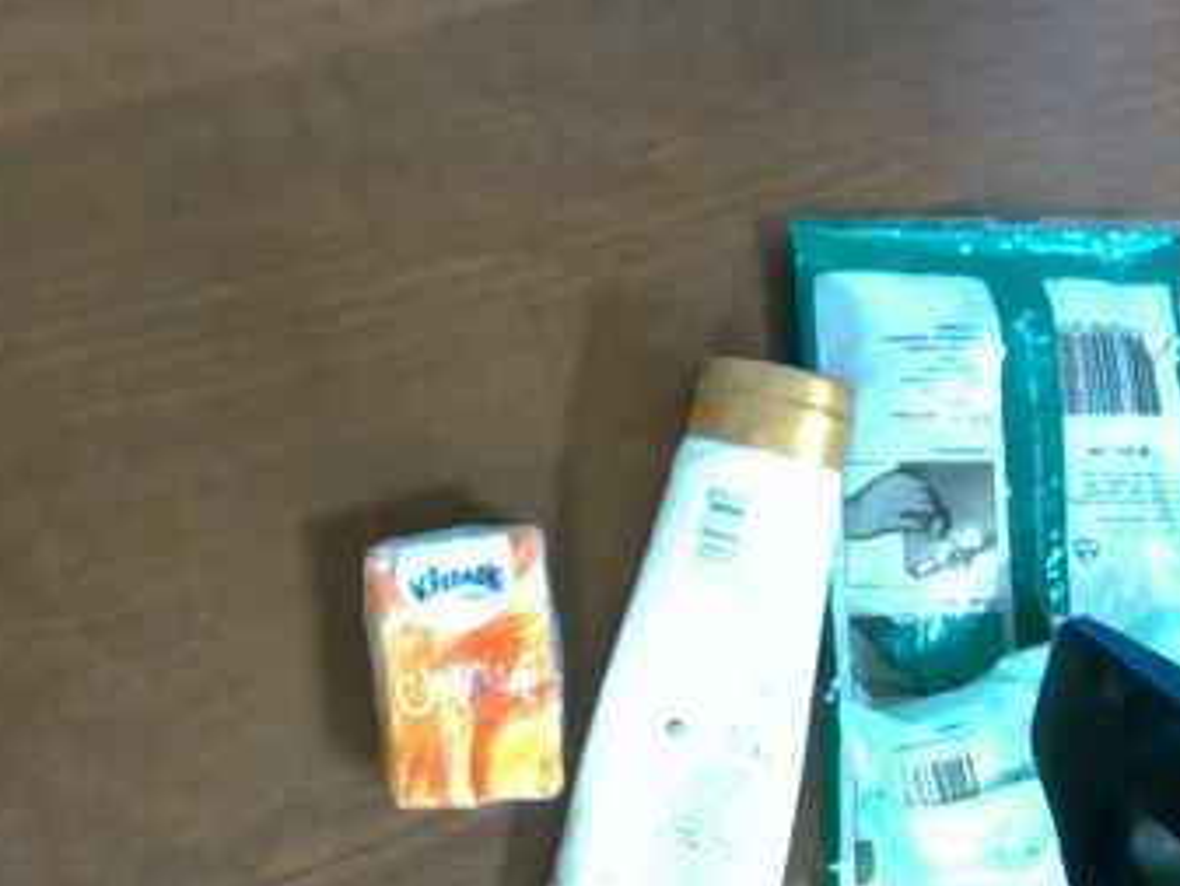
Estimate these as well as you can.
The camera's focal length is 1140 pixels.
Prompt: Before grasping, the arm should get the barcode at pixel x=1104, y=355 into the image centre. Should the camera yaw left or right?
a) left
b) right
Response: b)

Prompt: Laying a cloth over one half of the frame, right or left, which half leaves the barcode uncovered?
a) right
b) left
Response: b)

